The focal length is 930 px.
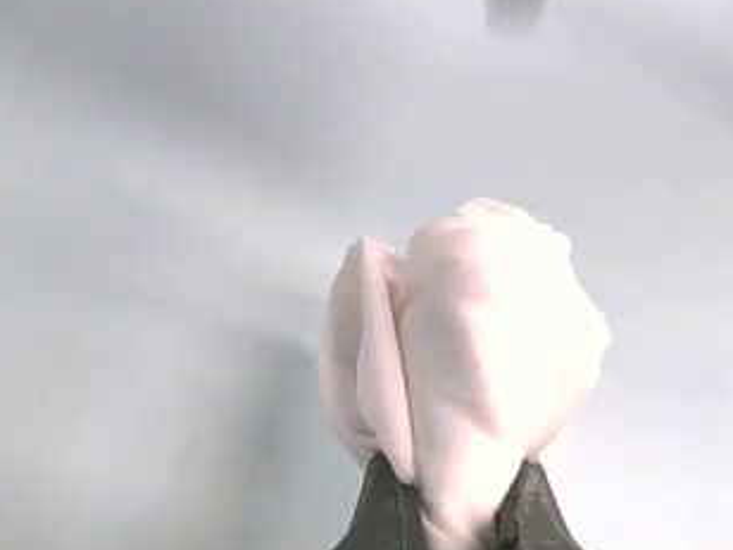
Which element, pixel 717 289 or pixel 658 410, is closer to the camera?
pixel 658 410

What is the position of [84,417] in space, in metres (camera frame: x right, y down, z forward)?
(-0.053, 0.028, 0.182)

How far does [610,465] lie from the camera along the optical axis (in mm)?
210

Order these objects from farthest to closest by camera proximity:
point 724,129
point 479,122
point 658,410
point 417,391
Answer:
point 724,129
point 479,122
point 658,410
point 417,391

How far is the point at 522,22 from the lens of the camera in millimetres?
262

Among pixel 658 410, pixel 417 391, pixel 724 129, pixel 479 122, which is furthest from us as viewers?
pixel 724 129

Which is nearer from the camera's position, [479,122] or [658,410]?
[658,410]

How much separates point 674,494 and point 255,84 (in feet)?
0.453

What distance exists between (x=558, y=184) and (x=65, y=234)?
0.392 feet

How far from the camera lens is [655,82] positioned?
10.56 inches

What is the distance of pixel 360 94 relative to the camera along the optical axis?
0.235 metres

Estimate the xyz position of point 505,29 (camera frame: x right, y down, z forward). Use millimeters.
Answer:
(39, -66, 259)

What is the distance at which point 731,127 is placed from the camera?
0.888ft

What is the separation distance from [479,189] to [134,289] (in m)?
0.087

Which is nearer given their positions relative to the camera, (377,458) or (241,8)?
(377,458)

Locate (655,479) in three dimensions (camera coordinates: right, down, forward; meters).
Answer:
(0.069, 0.048, 0.212)

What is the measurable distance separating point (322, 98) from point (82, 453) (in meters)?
0.101

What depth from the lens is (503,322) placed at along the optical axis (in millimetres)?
137

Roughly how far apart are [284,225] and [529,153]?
7.0cm

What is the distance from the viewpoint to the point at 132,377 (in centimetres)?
18.8

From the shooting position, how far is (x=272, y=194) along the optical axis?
0.706ft

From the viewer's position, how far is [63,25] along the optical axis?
218 millimetres

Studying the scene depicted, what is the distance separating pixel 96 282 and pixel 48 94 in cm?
4.4
